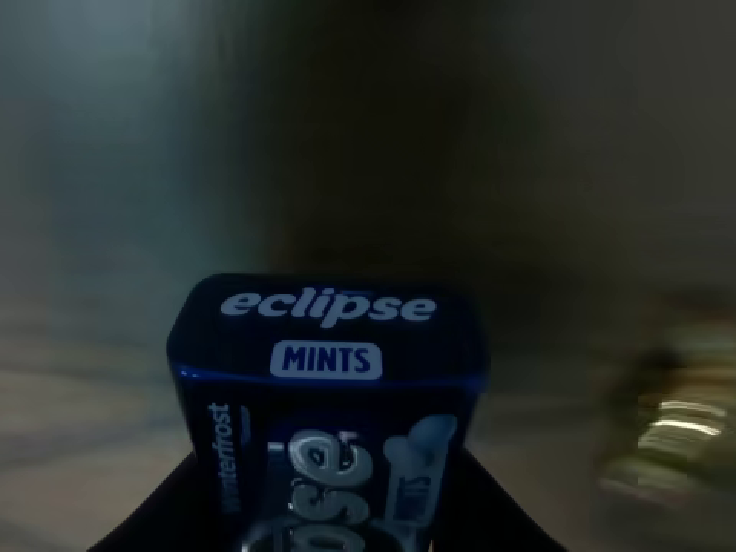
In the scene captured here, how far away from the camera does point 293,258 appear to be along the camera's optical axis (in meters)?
0.11

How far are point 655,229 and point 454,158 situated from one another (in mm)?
48

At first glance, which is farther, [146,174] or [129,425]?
[129,425]

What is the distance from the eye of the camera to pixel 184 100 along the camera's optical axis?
9.3 centimetres

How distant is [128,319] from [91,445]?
1.62 inches

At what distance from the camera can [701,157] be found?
106mm

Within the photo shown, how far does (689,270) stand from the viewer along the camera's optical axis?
11.8cm

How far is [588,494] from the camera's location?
0.15 meters

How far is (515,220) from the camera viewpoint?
0.357ft

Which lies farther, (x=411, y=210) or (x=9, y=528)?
(x=9, y=528)

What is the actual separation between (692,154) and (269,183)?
87 millimetres

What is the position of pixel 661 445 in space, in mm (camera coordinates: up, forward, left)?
(-46, 140, -80)

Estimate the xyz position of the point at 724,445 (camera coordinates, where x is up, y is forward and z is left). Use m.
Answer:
(-0.047, 0.142, -0.098)

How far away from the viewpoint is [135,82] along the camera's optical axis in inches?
3.55

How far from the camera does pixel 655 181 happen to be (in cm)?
10.8

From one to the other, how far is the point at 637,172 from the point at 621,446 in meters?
0.08

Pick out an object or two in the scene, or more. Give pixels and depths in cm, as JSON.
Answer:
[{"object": "blue mint tin", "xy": [330, 402], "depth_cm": 5.5}]

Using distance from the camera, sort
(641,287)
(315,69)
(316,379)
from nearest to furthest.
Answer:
(316,379)
(315,69)
(641,287)
